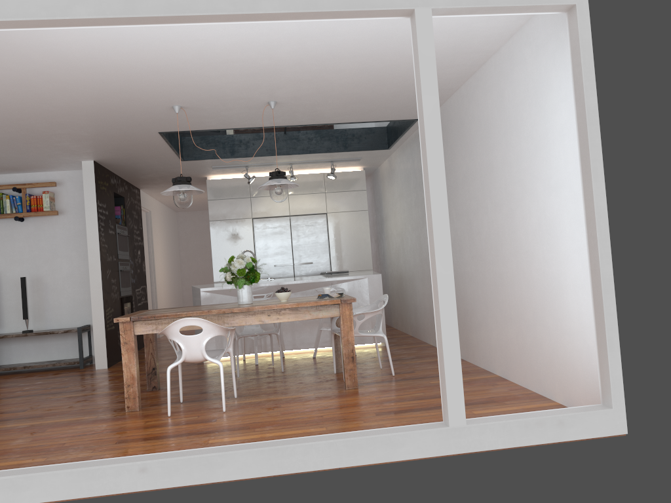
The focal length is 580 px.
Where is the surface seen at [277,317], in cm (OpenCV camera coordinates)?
(-47, 54, 468)

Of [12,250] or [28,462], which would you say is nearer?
[28,462]

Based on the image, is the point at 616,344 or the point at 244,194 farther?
the point at 244,194

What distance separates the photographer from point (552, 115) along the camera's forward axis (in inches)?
141

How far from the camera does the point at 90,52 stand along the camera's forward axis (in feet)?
12.3

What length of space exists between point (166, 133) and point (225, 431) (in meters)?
3.64

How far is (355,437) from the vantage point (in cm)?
281

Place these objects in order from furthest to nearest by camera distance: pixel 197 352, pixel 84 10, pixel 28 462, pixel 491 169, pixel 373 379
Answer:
pixel 373 379 → pixel 491 169 → pixel 197 352 → pixel 28 462 → pixel 84 10

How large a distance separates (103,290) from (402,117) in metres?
4.07

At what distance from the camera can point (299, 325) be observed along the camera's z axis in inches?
271

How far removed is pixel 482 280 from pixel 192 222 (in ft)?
30.6

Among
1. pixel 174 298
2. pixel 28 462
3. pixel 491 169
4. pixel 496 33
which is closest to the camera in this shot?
pixel 28 462

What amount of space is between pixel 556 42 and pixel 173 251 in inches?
400

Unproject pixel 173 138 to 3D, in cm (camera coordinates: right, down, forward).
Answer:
(-187, -130, 669)

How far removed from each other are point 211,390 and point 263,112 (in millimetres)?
2597

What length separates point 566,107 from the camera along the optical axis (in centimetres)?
341

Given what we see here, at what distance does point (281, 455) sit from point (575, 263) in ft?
6.61

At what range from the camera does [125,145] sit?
635 centimetres

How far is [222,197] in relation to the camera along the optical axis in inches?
341

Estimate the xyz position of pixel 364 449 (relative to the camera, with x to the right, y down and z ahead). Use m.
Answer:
(0.15, 0.99, 2.90)

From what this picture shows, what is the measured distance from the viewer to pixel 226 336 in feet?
14.7

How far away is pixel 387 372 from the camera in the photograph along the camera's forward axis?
5307 millimetres
